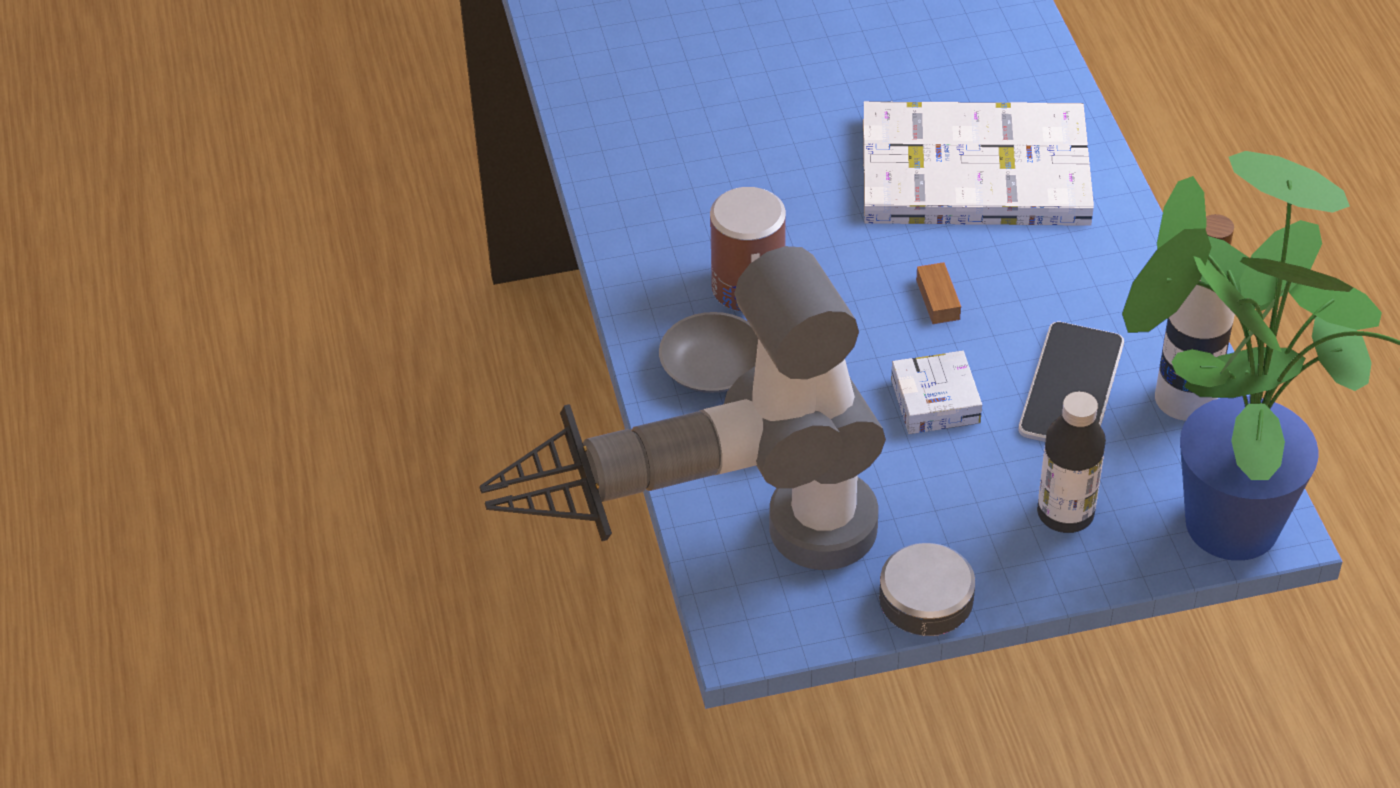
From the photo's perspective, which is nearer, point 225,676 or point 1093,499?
point 1093,499

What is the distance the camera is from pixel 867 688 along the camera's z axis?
3.31 metres

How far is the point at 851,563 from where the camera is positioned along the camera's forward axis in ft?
7.64

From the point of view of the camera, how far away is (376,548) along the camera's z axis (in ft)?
11.41

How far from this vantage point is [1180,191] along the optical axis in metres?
2.19

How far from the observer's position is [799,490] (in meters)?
2.29

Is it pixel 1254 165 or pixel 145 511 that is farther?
pixel 145 511

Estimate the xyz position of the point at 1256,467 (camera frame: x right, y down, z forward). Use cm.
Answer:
(45.6, 6.0, 208.9)

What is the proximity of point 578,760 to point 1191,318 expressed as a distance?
120.7cm

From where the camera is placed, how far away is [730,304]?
2543 mm

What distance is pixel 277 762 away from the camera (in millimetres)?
3246

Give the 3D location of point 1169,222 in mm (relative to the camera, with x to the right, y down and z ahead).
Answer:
(403, -147, 2185)

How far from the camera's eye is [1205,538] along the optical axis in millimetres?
2318

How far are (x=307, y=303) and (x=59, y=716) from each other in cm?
77.9

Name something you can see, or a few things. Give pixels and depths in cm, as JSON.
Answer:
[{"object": "can", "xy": [742, 236], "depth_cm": 246.9}]

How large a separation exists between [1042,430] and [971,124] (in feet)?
1.37

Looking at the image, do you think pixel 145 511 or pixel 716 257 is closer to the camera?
pixel 716 257

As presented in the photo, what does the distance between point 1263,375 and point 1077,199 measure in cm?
46.4
